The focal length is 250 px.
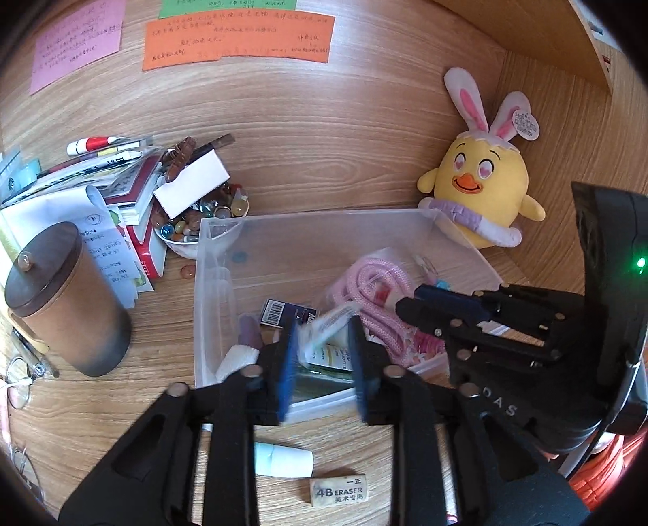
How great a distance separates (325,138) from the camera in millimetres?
292

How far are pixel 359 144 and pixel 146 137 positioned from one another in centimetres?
27.0

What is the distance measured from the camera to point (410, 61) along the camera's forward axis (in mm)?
236

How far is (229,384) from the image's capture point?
2.79 inches

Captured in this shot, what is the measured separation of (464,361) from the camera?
0.308 ft

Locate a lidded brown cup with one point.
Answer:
(69, 300)

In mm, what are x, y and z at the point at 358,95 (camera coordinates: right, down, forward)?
(43, -210, 260)

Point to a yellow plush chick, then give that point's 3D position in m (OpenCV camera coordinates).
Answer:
(482,190), at (0.210, -0.095, 0.273)

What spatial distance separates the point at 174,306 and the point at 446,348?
23.5 cm

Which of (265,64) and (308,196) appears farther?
(308,196)

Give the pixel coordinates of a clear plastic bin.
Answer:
[308, 217]

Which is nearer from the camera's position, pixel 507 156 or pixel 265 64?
pixel 265 64

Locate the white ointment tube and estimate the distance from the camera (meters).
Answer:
(330,322), 0.170 meters

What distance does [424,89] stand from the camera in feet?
0.892

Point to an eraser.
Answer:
(338, 492)

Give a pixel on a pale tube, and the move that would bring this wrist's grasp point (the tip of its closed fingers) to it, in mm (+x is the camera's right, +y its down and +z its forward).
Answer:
(284, 463), offset (-27, 101, -5)

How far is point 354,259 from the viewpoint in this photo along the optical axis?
0.281 metres

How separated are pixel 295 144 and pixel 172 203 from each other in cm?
16.4

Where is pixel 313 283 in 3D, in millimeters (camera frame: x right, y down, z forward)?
(-11, 22, 258)

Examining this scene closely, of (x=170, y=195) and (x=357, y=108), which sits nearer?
(x=170, y=195)

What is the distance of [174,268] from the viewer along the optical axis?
0.809ft

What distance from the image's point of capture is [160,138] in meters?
0.212

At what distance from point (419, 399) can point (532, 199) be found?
0.336 m
